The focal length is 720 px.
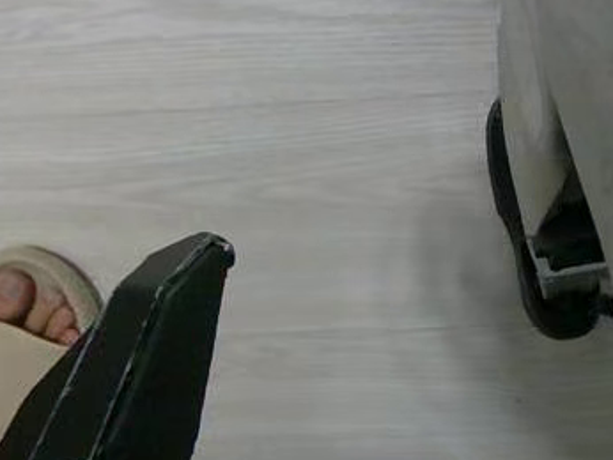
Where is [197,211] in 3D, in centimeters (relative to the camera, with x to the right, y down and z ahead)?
(-8.4, -1.5, 58.1)

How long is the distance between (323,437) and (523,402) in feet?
0.55

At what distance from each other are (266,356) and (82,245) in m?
0.17

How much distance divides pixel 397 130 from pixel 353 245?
3.83 inches

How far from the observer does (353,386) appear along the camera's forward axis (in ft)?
1.97

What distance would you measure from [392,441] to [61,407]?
1.845ft

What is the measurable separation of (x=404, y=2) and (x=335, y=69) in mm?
71

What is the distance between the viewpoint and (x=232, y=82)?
0.55 meters

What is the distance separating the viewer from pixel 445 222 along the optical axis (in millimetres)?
552

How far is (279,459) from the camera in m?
0.63

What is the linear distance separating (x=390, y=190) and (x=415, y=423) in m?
0.20

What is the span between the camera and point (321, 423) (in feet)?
2.01

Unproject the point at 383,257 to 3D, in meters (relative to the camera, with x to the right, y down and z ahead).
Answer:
(0.061, 0.021, 0.567)

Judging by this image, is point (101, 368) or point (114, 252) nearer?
point (101, 368)

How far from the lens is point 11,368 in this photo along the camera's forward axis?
0.60 meters

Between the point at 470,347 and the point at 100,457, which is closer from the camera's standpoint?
the point at 100,457

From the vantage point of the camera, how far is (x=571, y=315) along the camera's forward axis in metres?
0.52

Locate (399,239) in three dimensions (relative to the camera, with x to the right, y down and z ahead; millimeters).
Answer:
(73, 7, 561)

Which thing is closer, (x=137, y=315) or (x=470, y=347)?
(x=137, y=315)

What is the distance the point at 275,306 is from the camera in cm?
59.2

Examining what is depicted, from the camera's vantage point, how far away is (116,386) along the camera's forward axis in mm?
76
